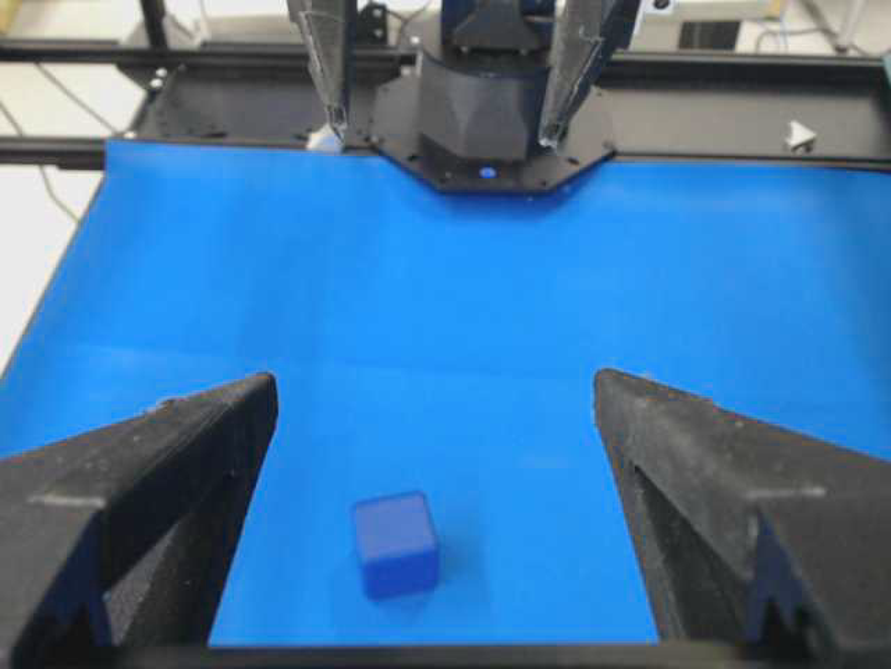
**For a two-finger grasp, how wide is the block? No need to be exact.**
Approximately 40 mm

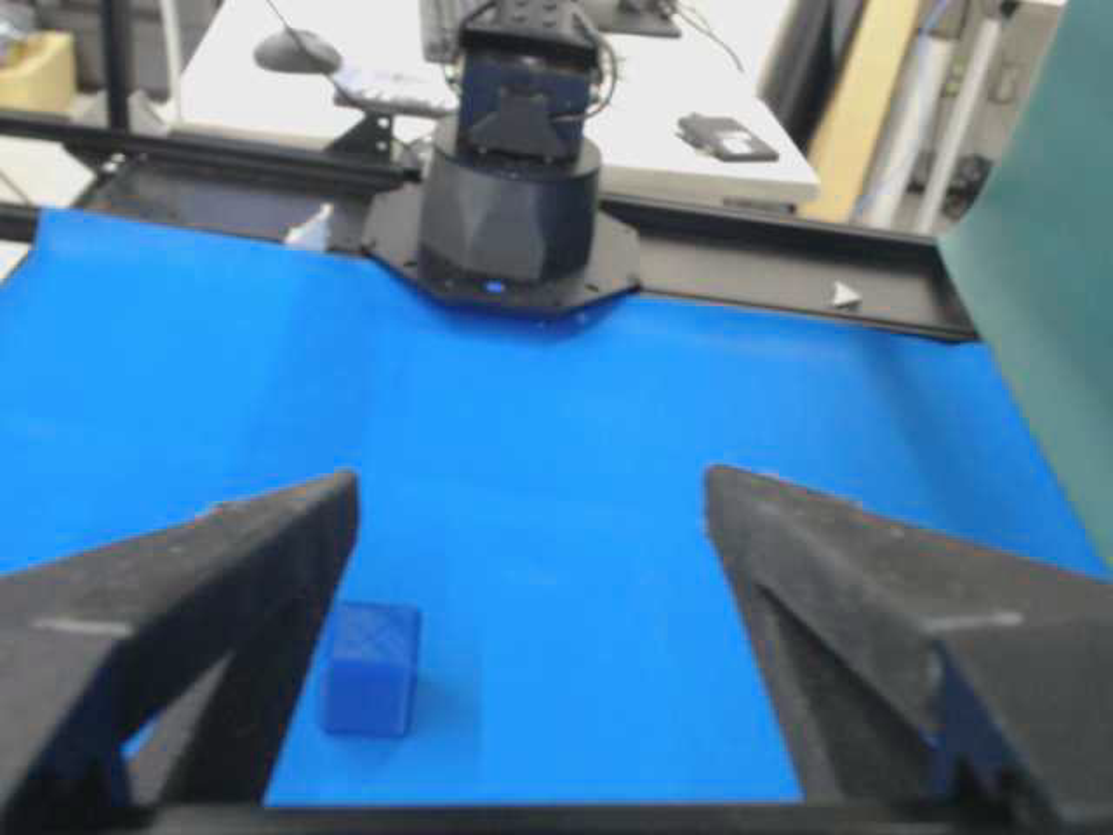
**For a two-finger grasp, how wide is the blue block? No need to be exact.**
Approximately 36 mm

